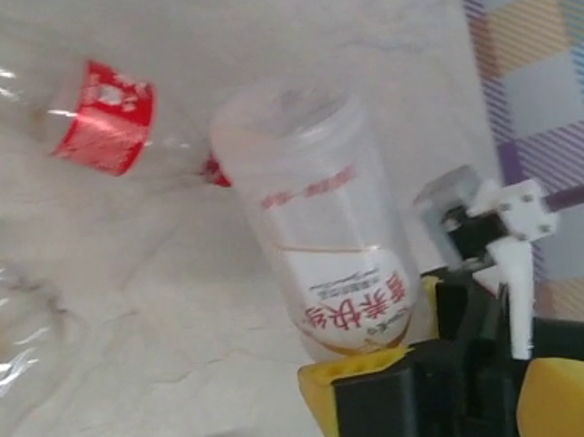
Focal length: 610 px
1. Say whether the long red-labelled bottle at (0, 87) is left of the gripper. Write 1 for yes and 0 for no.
1
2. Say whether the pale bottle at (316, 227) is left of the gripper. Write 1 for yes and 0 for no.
0
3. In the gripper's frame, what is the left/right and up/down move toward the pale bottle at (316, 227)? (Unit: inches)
right by 1.6, down by 2.6
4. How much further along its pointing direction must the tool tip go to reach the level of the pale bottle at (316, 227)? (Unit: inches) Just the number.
6.1
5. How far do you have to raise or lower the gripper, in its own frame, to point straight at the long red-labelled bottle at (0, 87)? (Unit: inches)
down by 1.8
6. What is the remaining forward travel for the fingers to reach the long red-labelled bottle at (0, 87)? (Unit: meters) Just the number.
0.283
